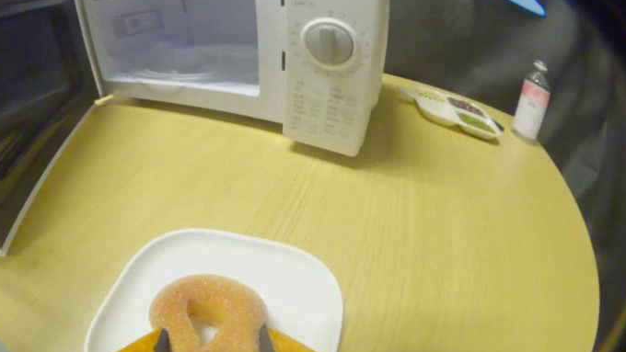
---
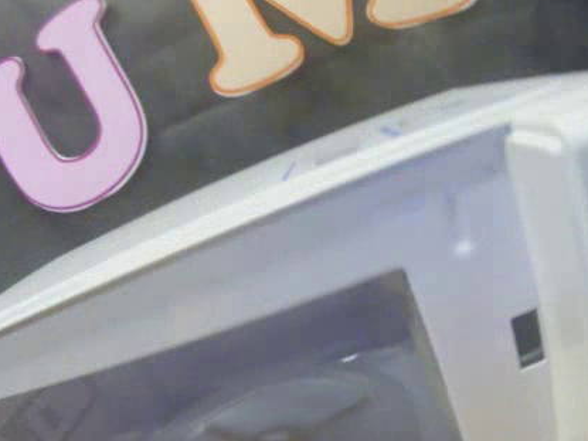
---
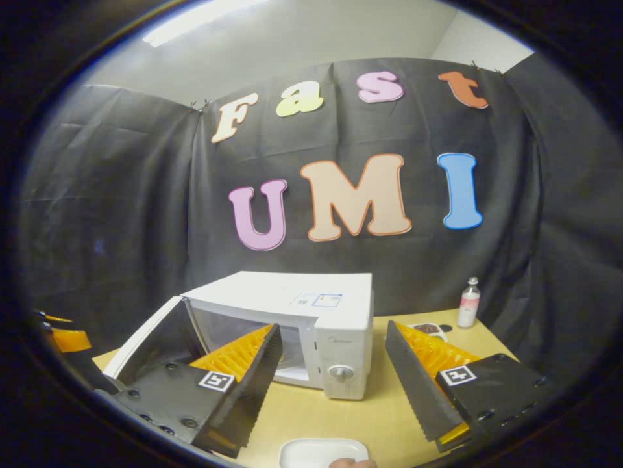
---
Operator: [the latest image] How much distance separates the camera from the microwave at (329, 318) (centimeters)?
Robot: That's 29.0 cm.
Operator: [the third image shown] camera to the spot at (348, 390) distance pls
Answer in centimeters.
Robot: It's roughly 27.6 cm from the lens.
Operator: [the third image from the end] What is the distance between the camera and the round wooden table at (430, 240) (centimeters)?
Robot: Around 25.3 cm.
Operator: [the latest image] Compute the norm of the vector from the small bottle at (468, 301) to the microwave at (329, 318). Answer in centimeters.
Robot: 50.9 cm or so.
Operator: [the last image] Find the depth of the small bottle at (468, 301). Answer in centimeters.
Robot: 48.4 cm from the camera.
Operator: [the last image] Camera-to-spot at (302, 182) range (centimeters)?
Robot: About 77.6 cm.
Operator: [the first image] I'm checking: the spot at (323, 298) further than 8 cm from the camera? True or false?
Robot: true
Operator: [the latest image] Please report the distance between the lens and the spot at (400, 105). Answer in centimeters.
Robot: The spot at (400, 105) sits about 64.6 cm away.
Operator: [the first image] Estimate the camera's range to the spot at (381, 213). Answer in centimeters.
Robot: That's 26.8 cm.
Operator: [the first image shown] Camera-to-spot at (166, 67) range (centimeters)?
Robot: Maybe 36.3 cm.
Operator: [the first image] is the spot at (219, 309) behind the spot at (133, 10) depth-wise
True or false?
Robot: false
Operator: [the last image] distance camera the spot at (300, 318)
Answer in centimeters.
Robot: Depth: 31.5 cm.
